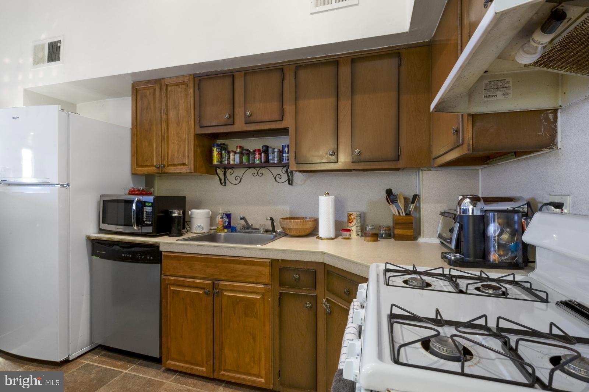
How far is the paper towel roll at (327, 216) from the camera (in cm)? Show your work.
Opposite edges: (326, 193), (326, 239)
True size ≈ 33.7 cm
Size in the image = 239 − 193 = 46 px
Focal length ≈ 270 px
Distance from the camera = focal length × true size ÷ size in the image = 270 × 33.7 ÷ 46 = 197.8 cm
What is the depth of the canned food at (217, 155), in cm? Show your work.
Opposite edges: (216, 142), (217, 164)
True size ≈ 19.1 cm
Size in the image = √((217 − 216)² + (164 − 142)²) = 22 px
Distance from the camera = focal length × true size ÷ size in the image = 270 × 19.1 ÷ 22 = 234.4 cm
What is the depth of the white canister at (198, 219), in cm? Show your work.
Opposite edges: (200, 209), (200, 233)
True size ≈ 21.2 cm
Size in the image = 233 − 209 = 24 px
Distance from the camera = focal length × true size ÷ size in the image = 270 × 21.2 ÷ 24 = 238.5 cm
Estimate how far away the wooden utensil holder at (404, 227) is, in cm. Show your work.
Opposite edges: (403, 215), (403, 240)
True size ≈ 18.1 cm
Size in the image = 240 − 215 = 25 px
Distance from the camera = focal length × true size ÷ size in the image = 270 × 18.1 ÷ 25 = 195.5 cm
